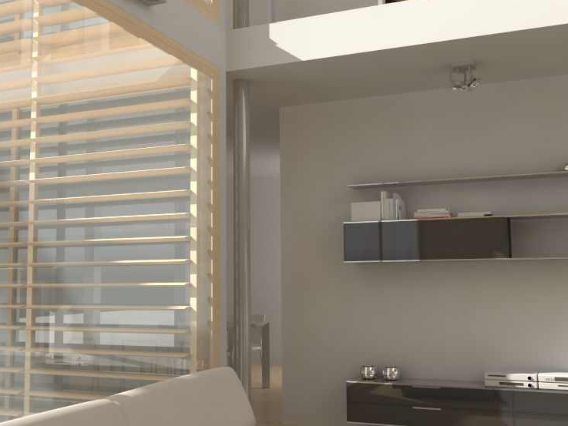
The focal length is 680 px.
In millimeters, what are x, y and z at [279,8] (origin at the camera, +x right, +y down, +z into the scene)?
(-41, -1787, 5968)

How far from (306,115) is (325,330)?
179 cm

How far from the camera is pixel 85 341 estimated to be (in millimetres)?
3314

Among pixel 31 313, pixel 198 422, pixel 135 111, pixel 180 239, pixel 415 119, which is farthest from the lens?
pixel 415 119

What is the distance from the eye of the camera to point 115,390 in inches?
138

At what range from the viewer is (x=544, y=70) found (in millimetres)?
4915

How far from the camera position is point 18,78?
298 centimetres

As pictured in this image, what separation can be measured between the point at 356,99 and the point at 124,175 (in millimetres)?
2542

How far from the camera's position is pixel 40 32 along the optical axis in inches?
123

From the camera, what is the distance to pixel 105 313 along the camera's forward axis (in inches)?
136

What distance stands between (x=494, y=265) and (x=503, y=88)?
134 cm

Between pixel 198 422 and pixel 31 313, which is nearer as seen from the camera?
pixel 198 422

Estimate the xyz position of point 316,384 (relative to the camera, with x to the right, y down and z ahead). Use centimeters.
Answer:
(26, 139, 555)

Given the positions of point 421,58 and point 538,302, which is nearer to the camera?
point 421,58

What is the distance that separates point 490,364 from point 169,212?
8.73 feet

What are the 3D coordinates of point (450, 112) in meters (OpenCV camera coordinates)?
(1.29, -0.78, 5.32)

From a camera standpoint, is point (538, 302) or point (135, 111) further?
point (538, 302)

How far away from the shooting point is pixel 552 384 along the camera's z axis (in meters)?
4.64

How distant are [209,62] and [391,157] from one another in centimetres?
171

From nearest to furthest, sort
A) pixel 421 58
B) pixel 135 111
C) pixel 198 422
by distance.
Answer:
pixel 198 422 → pixel 135 111 → pixel 421 58

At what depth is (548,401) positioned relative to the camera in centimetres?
461

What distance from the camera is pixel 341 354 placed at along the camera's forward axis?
549 cm

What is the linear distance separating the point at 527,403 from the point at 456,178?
1.65m
